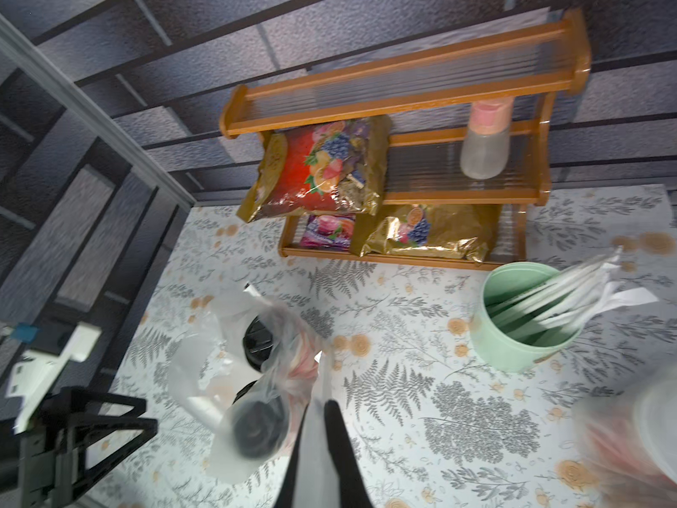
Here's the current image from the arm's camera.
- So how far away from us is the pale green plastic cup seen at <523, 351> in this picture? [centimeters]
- Approximately 35.9 centimeters.
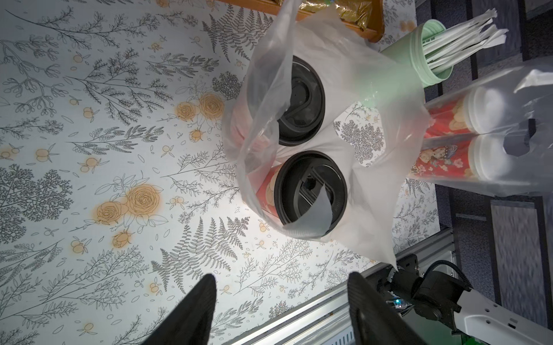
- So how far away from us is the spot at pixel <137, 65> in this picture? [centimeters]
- Approximately 28.6 centimeters.
